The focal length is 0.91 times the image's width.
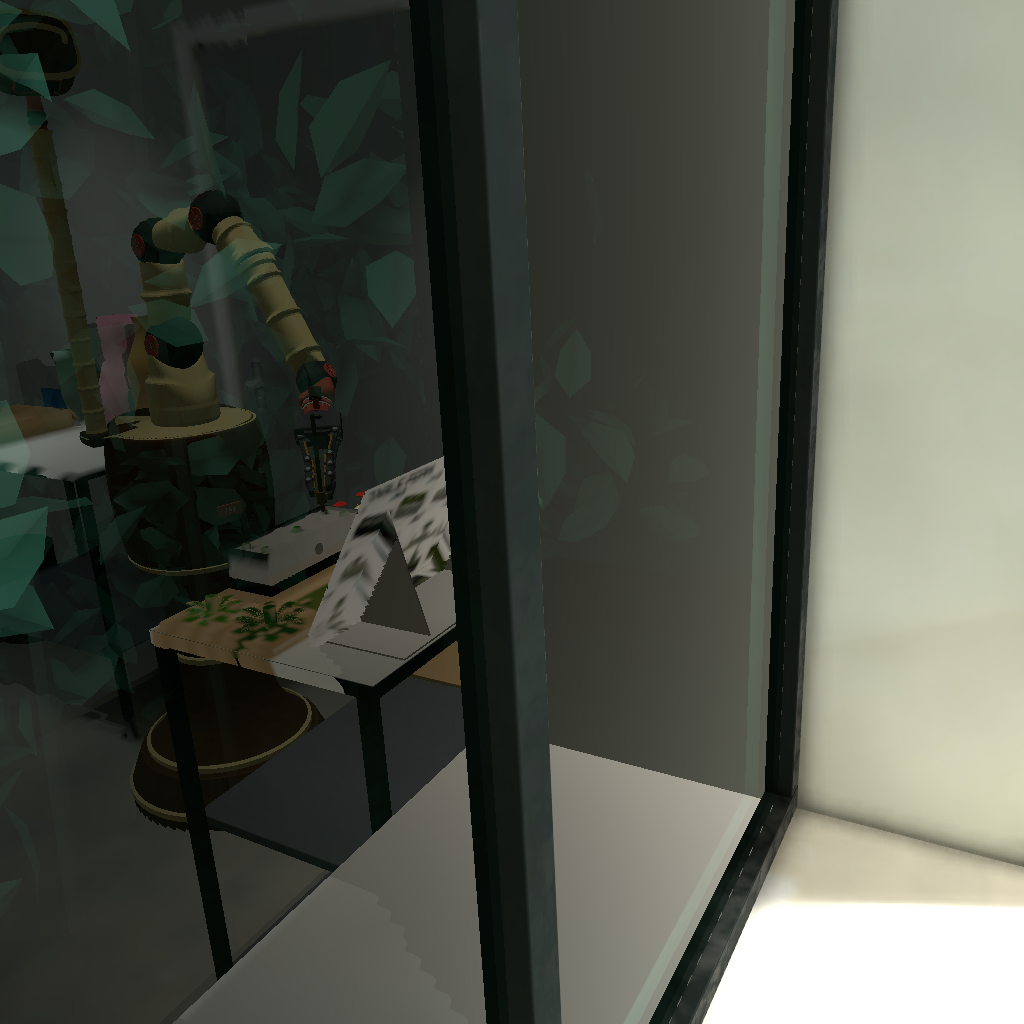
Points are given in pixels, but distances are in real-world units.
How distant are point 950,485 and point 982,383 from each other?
130 mm

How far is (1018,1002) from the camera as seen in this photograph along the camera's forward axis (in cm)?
104.4

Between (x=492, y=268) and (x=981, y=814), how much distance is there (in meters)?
1.143

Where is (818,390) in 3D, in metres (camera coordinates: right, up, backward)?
(0.393, 0.156, -1.198)

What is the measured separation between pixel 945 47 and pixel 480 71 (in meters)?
0.812

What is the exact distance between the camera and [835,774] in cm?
134.9

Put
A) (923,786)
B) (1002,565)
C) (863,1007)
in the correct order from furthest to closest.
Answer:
(923,786) → (1002,565) → (863,1007)

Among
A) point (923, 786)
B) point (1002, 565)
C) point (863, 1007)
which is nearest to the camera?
point (863, 1007)

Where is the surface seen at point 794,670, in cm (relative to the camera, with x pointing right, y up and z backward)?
(39.0, -21.9, -128.9)

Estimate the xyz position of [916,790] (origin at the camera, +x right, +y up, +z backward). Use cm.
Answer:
(56.1, -38.6, -129.5)

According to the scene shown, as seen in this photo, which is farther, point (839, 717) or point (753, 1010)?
point (839, 717)

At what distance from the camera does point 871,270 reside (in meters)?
1.128

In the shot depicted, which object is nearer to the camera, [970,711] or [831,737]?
[970,711]

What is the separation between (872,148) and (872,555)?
504 millimetres

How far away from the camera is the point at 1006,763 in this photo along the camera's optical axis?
1223 millimetres

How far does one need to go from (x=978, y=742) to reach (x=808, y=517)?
372 mm

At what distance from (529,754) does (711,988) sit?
652 mm

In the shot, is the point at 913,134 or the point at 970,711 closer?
the point at 913,134

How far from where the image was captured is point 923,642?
123.0 centimetres

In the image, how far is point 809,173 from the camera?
1093 millimetres

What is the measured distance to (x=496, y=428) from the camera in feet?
1.659

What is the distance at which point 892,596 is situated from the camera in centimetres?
123.2

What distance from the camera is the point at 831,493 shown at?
1.232 m
